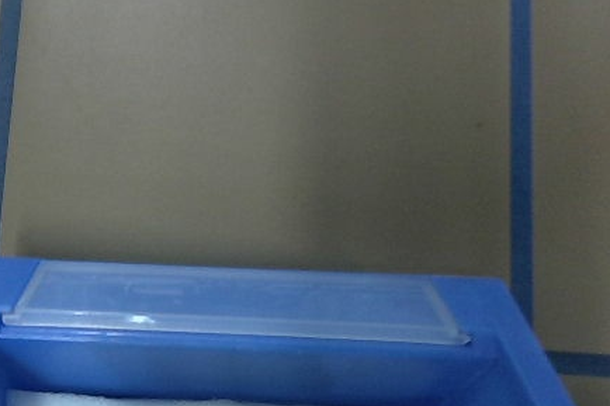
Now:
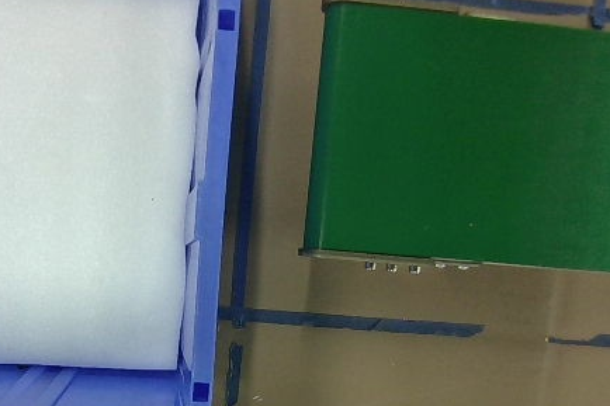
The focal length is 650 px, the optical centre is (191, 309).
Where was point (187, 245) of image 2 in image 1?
out of view
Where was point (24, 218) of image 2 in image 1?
out of view
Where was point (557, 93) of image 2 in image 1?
out of view
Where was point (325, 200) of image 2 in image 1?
out of view
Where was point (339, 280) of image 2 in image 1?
out of view
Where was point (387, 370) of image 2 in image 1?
out of view
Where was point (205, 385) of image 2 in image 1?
out of view
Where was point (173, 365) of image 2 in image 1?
out of view
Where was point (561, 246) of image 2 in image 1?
out of view
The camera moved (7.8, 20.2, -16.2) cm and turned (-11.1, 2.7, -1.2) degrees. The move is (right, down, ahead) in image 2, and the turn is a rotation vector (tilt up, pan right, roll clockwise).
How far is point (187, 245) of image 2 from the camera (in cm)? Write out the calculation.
Same point in image 1: out of view, so can't triangulate
Depth by eye: about 43.0 cm
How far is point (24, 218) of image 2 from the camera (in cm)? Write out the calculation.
Same point in image 1: out of view, so can't triangulate
Depth by eye: about 42.9 cm
